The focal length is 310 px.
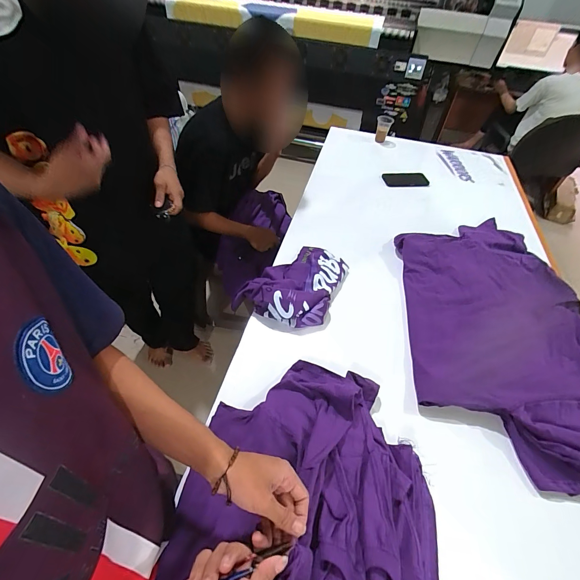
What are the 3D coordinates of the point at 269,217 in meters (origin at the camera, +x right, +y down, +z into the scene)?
(-0.088, -0.306, 1.334)

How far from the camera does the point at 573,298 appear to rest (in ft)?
2.504

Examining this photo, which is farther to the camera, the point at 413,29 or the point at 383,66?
the point at 383,66

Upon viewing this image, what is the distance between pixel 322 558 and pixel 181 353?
1.254 metres

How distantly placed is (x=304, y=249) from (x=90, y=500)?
2.329 ft

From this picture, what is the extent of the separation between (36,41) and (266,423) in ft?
2.627

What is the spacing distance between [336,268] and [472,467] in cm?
49.4

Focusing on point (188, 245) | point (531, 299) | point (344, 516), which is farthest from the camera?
point (188, 245)

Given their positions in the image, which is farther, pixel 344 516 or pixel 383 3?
pixel 383 3

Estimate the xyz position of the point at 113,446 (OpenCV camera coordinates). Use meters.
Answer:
(-0.181, 0.160, 0.322)

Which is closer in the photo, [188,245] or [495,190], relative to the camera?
[495,190]

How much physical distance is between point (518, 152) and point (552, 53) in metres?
0.540

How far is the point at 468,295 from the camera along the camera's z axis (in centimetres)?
75.7

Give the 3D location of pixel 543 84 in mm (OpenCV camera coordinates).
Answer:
(1298, -1054, 1614)

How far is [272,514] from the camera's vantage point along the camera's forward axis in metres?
0.373

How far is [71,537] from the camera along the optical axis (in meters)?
0.257

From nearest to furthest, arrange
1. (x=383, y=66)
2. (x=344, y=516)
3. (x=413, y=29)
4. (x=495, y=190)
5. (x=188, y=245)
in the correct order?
(x=344, y=516) → (x=495, y=190) → (x=188, y=245) → (x=413, y=29) → (x=383, y=66)

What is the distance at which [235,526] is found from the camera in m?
0.455

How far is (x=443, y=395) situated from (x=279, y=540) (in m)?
0.400

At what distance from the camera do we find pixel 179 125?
81.95 inches

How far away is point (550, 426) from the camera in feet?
1.831

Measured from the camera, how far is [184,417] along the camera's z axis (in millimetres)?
403

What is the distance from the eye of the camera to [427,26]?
1505mm
